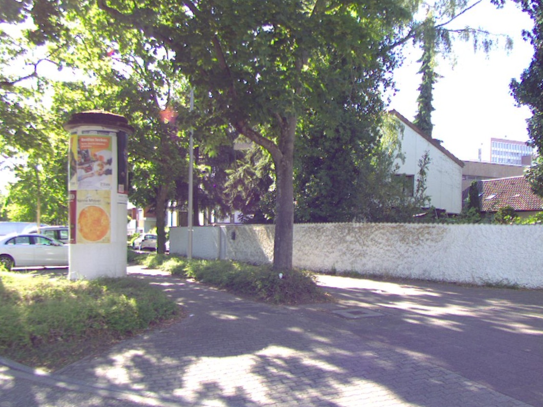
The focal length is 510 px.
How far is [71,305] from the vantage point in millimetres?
6910

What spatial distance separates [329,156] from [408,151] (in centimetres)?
1470

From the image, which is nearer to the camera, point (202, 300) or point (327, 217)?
point (202, 300)

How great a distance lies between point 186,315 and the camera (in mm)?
8448

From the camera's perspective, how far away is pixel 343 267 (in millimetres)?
15682

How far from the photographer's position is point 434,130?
1449 inches

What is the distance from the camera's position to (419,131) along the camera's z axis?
31.0 m

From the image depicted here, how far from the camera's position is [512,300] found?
413 inches

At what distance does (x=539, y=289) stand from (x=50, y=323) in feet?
36.1

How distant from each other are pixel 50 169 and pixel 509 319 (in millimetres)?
17258

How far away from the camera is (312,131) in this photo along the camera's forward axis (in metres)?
16.9

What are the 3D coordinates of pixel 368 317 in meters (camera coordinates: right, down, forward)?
(1.61, 1.83, 8.46)

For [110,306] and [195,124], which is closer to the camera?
[110,306]

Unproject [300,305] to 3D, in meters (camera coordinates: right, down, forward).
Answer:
(0.55, 1.84, 9.47)

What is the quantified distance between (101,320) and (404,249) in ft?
32.0

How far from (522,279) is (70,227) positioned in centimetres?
1125

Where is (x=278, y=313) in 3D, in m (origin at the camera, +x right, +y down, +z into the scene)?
(0.12, 1.81, 8.66)

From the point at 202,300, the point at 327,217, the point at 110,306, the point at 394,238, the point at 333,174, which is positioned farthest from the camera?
the point at 327,217

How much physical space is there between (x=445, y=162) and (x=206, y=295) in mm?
24782

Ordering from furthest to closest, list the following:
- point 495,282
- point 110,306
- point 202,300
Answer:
point 495,282
point 202,300
point 110,306

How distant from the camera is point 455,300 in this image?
1037cm

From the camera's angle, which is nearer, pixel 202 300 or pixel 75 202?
pixel 202 300

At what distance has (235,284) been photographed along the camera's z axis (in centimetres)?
1177
